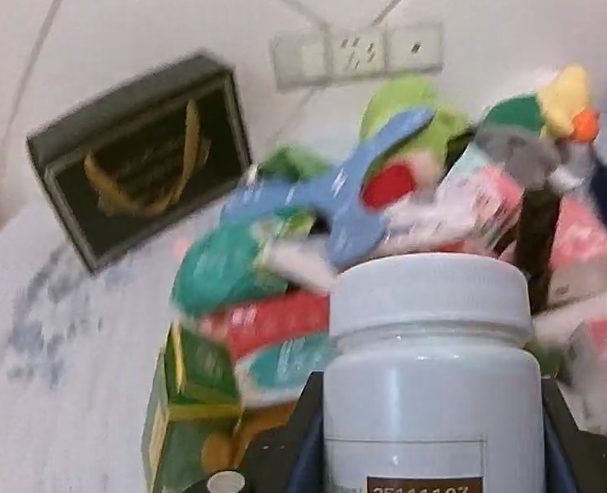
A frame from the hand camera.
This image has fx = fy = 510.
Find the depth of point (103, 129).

It's about 22.4 inches away.

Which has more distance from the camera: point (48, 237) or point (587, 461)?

Point (48, 237) is deeper.

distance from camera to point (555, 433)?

Approximately 3.3 inches.

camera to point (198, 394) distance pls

Looks like 12.0 inches.

